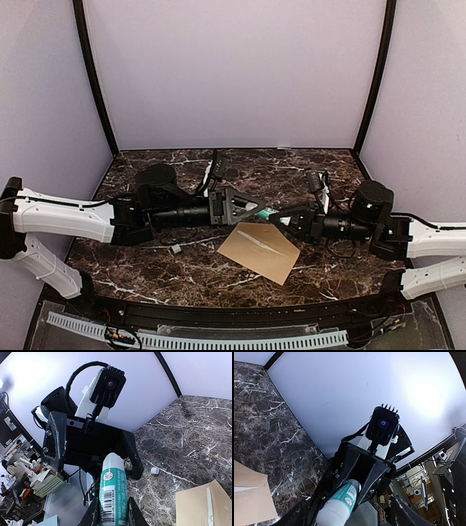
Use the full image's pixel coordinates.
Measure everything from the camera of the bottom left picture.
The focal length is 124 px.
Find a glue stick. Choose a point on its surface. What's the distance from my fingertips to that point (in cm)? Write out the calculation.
Where the fingertips would meet: pixel (113, 502), depth ≈ 9.4 cm
Glue stick: pixel (113, 494), depth ≈ 8.4 cm
Ahead = object depth - fingertip depth = 8.4 - 9.4 = -1.0 cm
Right of the fingertips ≈ 0.0 cm
Down from the fingertips ≈ -1.2 cm
Total distance = √(ahead² + right² + down²) = √((-1.0)² + 0.0² + (-1.2)²) = 1.6 cm
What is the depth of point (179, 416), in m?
0.593
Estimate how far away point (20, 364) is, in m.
0.518
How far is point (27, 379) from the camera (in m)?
0.563
